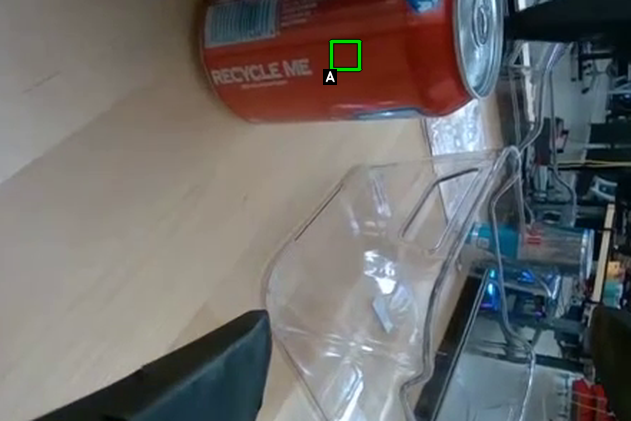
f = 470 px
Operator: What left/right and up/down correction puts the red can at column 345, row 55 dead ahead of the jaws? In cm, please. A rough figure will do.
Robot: 2 cm to the left, 6 cm up
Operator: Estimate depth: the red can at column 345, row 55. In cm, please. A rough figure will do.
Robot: 18 cm
